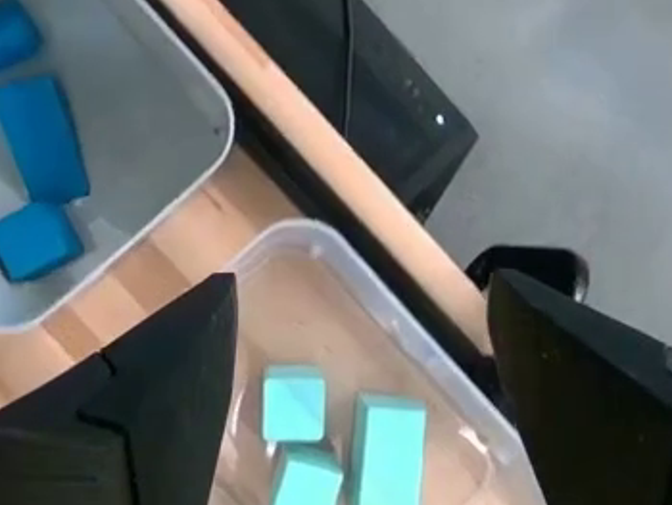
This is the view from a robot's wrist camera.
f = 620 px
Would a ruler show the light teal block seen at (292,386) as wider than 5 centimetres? No
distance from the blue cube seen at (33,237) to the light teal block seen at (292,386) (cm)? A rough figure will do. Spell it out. Fourteen centimetres
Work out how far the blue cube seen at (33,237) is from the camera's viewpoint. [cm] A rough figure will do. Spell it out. Thirty centimetres
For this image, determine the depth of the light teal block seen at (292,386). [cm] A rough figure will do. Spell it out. Thirty centimetres
